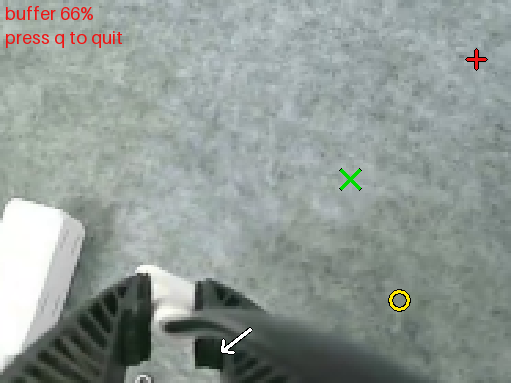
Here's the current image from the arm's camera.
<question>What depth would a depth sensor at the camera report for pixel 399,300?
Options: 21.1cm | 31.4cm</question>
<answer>21.1cm</answer>
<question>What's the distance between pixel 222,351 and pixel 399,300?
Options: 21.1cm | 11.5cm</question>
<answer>11.5cm</answer>
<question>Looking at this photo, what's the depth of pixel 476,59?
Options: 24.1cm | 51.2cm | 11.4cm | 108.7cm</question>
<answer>24.1cm</answer>
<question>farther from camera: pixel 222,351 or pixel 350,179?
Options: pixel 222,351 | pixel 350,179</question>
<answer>pixel 350,179</answer>
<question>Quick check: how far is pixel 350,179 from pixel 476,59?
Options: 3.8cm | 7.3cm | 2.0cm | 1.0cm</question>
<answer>7.3cm</answer>
